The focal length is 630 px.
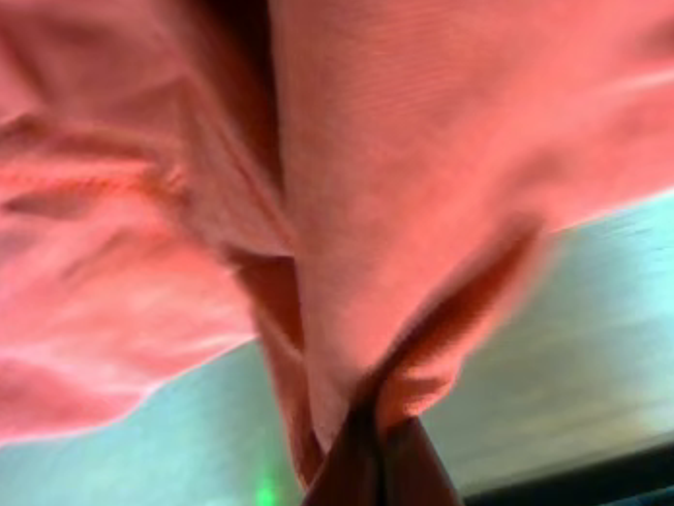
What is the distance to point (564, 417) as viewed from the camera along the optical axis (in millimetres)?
289

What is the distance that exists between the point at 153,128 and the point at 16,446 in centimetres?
18.5

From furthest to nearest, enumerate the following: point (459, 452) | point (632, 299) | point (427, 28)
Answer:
point (459, 452), point (632, 299), point (427, 28)

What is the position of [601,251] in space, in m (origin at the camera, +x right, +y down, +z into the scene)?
(0.087, -0.001, 0.200)

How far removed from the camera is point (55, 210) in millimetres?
152

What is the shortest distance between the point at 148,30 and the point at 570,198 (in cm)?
11.4

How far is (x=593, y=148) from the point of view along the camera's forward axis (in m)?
0.16

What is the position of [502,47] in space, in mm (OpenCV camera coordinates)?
(32, -40, 118)

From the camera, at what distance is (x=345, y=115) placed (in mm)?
115

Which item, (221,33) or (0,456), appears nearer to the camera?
(221,33)

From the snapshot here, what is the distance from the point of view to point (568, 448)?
315mm

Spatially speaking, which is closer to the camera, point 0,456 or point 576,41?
point 576,41

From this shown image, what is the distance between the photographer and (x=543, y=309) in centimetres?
22.3

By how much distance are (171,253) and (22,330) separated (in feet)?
0.15

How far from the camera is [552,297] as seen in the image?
21.9 centimetres

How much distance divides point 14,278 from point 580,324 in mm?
186

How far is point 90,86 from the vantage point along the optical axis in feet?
0.44
